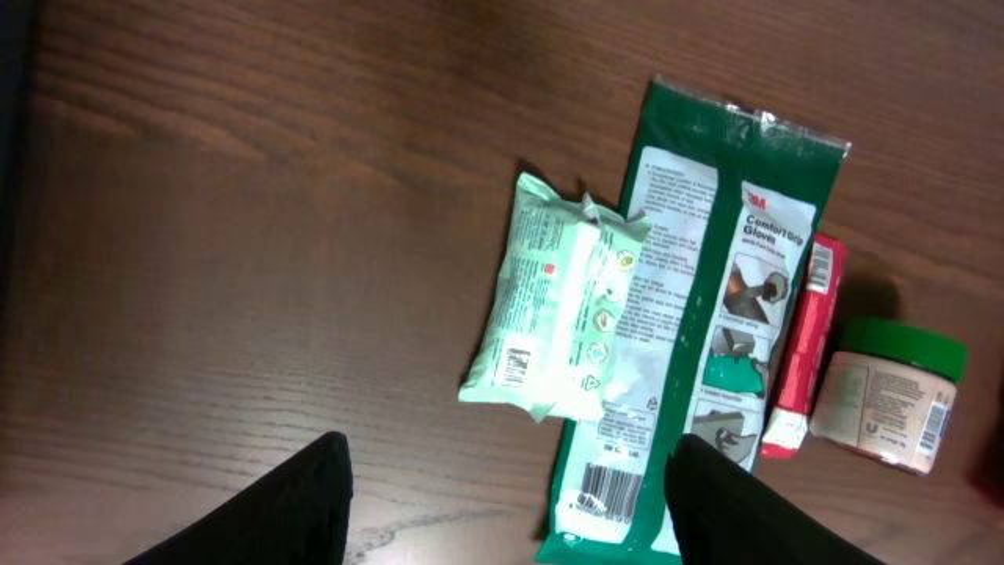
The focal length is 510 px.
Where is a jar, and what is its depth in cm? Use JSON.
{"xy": [894, 374], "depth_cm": 30.2}
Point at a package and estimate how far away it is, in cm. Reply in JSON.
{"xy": [573, 248], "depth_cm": 27.7}
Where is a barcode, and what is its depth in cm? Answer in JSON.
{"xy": [607, 496], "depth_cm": 30.6}
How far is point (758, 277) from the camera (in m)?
0.324
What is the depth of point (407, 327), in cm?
29.0
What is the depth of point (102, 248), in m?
0.254
